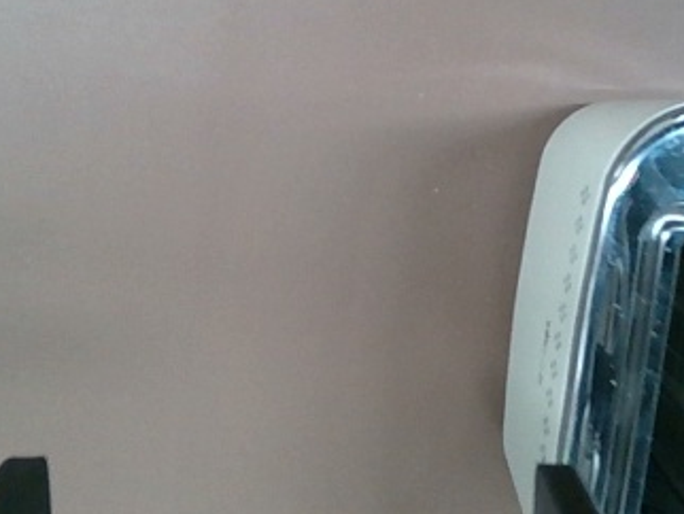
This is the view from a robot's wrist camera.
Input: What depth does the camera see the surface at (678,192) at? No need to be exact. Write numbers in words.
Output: Twelve inches
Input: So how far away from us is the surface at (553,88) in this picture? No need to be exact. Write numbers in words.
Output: Nineteen inches
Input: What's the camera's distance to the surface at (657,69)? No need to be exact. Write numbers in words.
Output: Nineteen inches
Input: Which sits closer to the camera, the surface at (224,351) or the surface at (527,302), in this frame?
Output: The surface at (527,302)
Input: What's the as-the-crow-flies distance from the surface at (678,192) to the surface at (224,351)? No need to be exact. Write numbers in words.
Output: Twelve inches
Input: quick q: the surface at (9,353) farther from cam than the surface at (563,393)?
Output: Yes
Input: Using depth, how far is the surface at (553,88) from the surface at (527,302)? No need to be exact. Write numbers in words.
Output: Five inches
